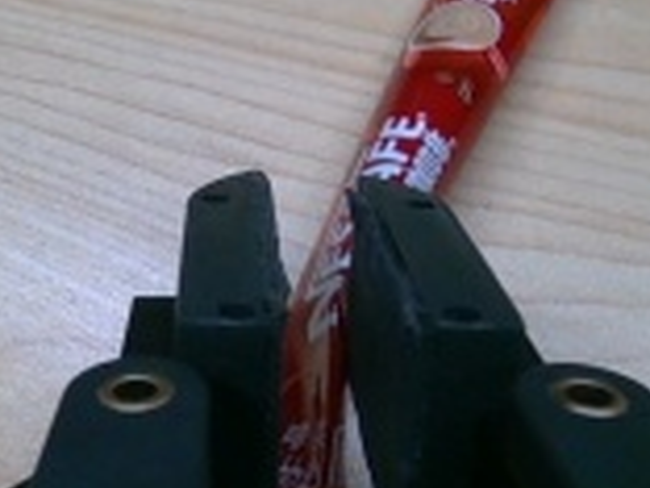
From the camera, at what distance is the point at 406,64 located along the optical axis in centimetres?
14.8

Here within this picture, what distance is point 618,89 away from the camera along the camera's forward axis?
0.164 metres

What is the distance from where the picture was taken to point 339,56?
16.7 cm

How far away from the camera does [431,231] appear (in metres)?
0.092

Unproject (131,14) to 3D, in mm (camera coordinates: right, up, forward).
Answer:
(-38, 44, 172)

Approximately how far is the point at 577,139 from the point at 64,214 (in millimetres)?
87

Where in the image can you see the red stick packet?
[397, 173]

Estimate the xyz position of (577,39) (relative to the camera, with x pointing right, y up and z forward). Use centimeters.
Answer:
(4.6, 3.8, 17.1)

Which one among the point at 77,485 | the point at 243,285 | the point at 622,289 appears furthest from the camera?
the point at 622,289

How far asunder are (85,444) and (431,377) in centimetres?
2.9

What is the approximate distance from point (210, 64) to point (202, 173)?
2.5 cm

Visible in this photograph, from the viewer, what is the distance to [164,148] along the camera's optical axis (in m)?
0.155

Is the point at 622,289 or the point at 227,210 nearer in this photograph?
the point at 227,210

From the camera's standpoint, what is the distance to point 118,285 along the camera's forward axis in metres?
0.140

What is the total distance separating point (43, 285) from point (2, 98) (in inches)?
1.63

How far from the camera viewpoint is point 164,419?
0.217ft

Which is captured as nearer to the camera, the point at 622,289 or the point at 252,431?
the point at 252,431

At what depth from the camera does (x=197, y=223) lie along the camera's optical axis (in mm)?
92
